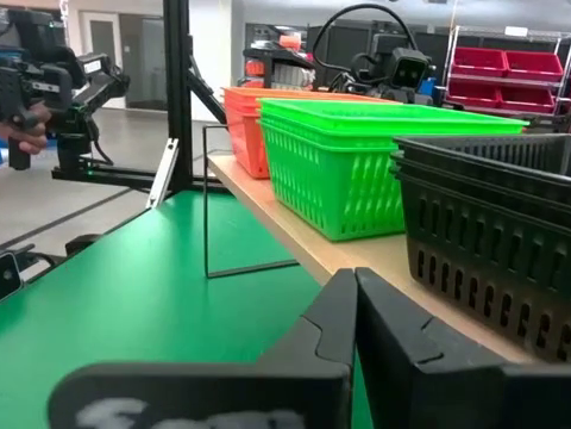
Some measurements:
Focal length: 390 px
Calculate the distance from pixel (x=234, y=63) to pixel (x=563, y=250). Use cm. About 536.0 cm.
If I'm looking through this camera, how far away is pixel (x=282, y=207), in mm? I'd say 270 mm.
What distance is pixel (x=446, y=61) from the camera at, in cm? About 344.2 cm from the camera.
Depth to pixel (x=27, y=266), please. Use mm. Maybe 447 mm.
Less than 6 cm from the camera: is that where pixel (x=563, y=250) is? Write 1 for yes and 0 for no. 0
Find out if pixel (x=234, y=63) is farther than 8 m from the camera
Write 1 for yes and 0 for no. 0
